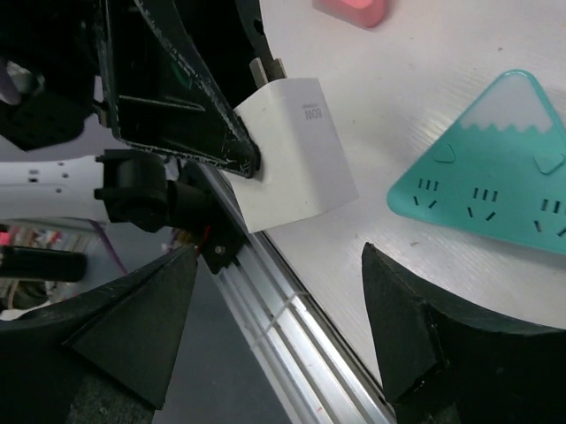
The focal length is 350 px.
1. Going to the white plug block located at 303,180 after the teal triangular power strip located at 490,180, would the gripper head left or right?
left
2. If the teal triangular power strip located at 490,180 were nudged slightly leftward in the image, would it get farther sideways from the white plug block located at 303,180?
no
3. If a depth map placed the teal triangular power strip located at 490,180 at the distance where the white plug block located at 303,180 really is, would the mapped distance for the teal triangular power strip located at 490,180 be too low or too high?
too low
